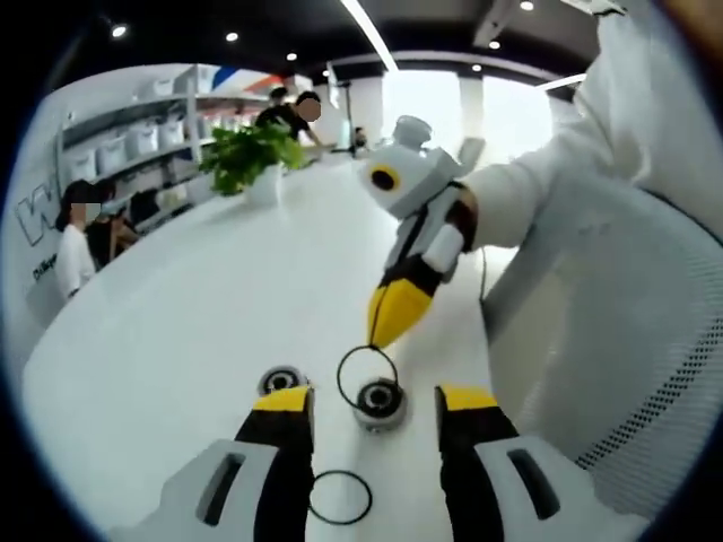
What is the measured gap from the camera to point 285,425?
0.073m

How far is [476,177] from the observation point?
0.208m

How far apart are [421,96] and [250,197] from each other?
4.756 meters

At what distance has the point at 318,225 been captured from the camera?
0.507 m

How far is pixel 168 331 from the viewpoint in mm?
239

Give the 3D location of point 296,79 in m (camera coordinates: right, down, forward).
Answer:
(-1.325, -3.590, 3.142)

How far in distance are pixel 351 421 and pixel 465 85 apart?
543.5 cm

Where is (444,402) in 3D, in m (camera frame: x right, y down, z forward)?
(0.032, 0.053, 0.088)

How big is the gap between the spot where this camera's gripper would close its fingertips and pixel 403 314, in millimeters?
56

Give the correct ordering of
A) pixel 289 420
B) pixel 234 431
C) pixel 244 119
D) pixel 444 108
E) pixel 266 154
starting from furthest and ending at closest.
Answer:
pixel 444 108
pixel 244 119
pixel 266 154
pixel 234 431
pixel 289 420

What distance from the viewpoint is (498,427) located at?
0.210ft

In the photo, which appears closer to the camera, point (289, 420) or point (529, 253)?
point (289, 420)

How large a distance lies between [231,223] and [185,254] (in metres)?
0.193

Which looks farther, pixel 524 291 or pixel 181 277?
pixel 181 277

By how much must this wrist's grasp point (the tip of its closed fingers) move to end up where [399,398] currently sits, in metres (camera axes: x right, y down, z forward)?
(0.018, 0.028, 0.039)

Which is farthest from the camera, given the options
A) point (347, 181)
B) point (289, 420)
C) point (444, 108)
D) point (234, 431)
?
point (444, 108)

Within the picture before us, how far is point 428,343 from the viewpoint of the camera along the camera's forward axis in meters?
0.220

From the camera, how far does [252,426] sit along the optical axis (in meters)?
0.068

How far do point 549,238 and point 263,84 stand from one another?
437.6 centimetres

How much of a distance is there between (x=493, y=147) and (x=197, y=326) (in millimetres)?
5289

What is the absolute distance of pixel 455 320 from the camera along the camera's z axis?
0.799 ft

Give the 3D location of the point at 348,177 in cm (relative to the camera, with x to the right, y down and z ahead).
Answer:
(-9.2, -43.9, 100.9)

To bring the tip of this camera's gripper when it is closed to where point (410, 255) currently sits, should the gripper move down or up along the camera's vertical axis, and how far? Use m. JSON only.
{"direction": "up", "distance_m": 0.073}

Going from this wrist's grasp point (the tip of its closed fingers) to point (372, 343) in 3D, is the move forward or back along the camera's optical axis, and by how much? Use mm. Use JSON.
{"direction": "forward", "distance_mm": 44}

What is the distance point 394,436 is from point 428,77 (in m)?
5.420

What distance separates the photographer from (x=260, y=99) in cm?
227.6

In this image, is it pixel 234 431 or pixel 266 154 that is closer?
pixel 234 431
